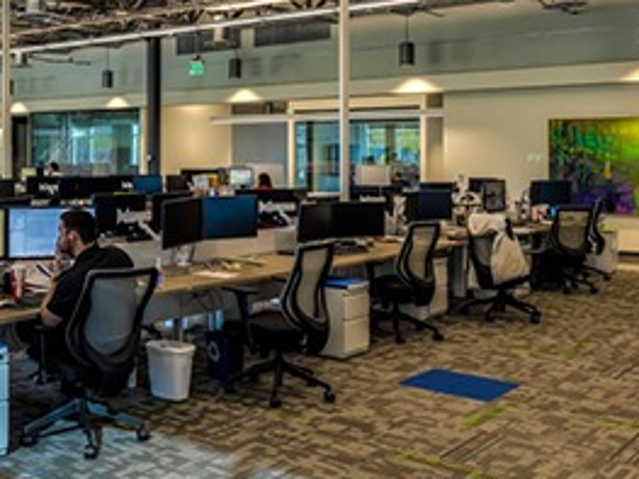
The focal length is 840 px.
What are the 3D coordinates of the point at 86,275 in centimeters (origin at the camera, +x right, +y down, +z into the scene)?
(-106, 17, 375)

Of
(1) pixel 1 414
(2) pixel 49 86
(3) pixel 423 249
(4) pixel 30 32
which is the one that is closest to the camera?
(1) pixel 1 414

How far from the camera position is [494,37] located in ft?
43.5

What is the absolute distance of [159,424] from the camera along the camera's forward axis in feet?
15.1

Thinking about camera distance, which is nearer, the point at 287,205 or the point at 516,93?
the point at 287,205

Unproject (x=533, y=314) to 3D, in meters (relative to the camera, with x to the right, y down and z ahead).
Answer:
(1.75, 0.64, 8.19)

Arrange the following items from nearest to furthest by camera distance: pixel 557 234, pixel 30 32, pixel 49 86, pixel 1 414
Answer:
pixel 1 414, pixel 557 234, pixel 30 32, pixel 49 86

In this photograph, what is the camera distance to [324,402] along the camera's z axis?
5.26 m

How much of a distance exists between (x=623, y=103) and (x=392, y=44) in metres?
3.27

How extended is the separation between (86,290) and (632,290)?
8109 mm

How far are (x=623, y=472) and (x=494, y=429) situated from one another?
2.29 feet

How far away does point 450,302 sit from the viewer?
8.91 meters

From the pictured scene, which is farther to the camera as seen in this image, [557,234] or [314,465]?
[557,234]

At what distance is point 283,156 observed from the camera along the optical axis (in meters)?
15.9

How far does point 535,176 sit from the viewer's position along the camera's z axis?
13.5 m

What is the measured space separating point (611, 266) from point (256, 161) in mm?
6806

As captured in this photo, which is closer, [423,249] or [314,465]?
[314,465]

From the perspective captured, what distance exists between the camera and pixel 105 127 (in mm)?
17639

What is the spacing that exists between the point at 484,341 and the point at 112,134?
1207 centimetres

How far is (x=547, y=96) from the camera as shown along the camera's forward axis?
13.3 metres

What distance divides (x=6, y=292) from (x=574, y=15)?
10.4 metres

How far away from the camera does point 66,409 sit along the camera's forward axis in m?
4.14

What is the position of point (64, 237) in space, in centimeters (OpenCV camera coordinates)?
(-130, -1, 418)
